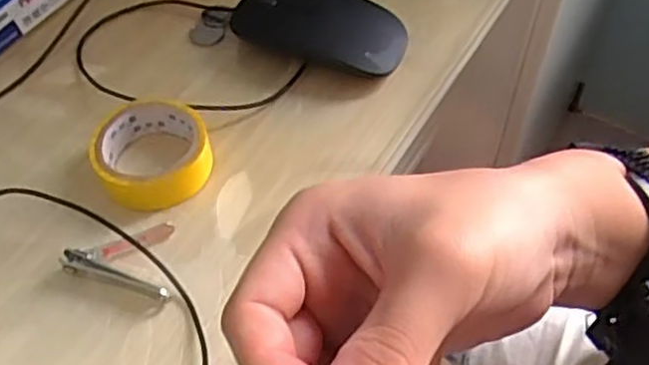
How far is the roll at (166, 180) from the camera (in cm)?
38.0
